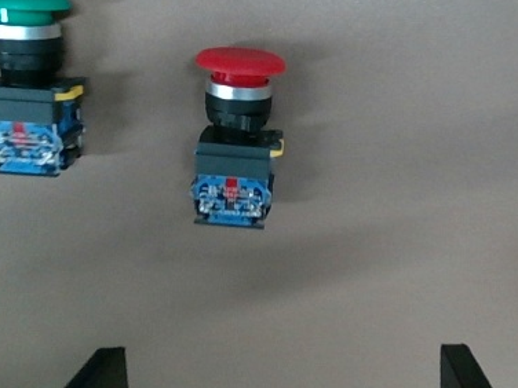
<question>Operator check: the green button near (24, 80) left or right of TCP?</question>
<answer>Going by the photo, left.</answer>
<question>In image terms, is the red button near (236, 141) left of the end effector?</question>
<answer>Yep</answer>
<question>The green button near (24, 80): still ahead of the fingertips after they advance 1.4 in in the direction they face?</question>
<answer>Yep</answer>
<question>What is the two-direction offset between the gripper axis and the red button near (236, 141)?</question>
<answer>To line the gripper up with the red button near (236, 141) in its own frame, it should move 0.025 m left and 0.060 m up.</answer>
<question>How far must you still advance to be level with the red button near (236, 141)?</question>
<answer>Something like 0.084 m.</answer>
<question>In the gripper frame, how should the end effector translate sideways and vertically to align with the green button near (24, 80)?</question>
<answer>It's 0.116 m left and 0.087 m up in the gripper's frame.</answer>
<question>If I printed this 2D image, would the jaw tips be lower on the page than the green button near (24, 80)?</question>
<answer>Yep.</answer>
